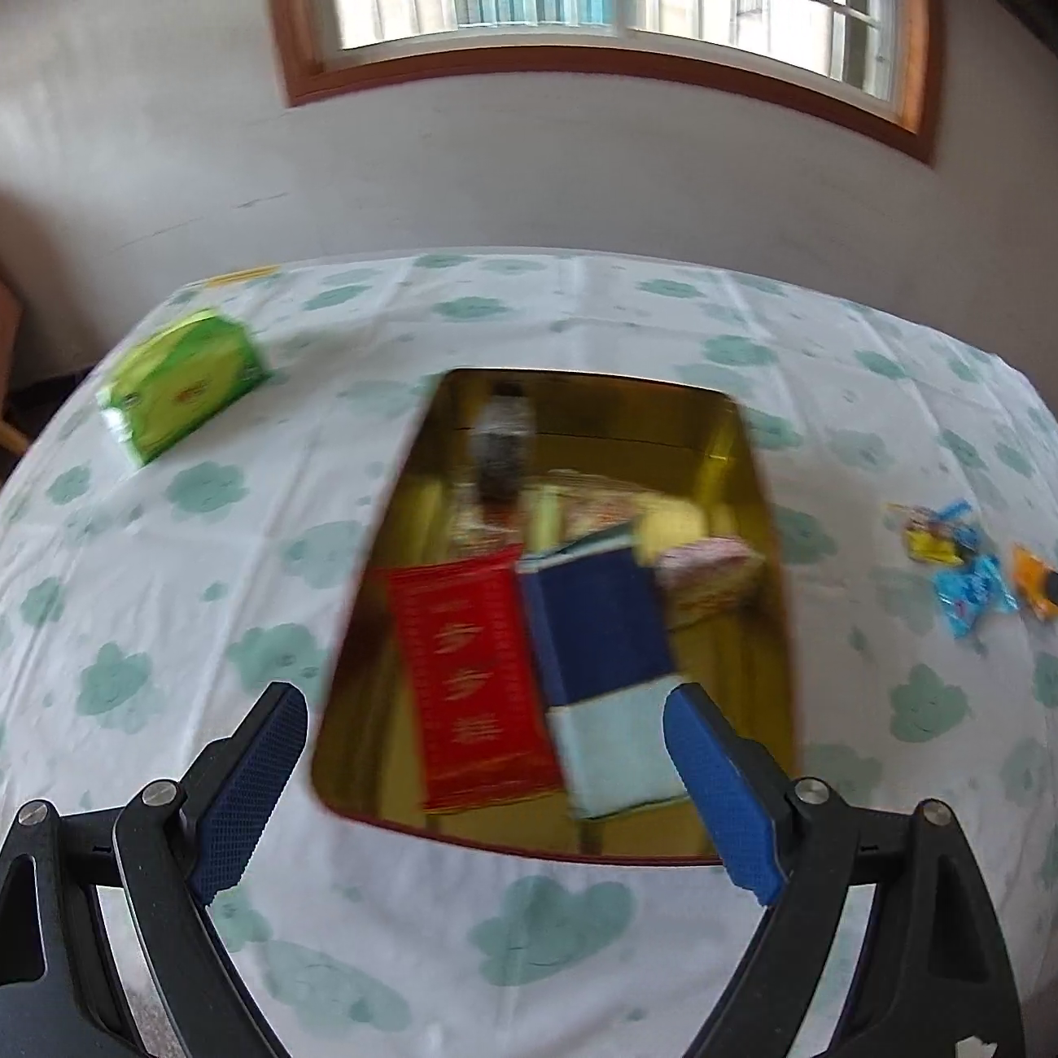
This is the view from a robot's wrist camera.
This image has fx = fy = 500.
Prompt: Measure the width of the red packet @ 458,618 from the image.
Options: 0.075 m | 0.048 m | 0.117 m | 0.182 m
Response: 0.048 m

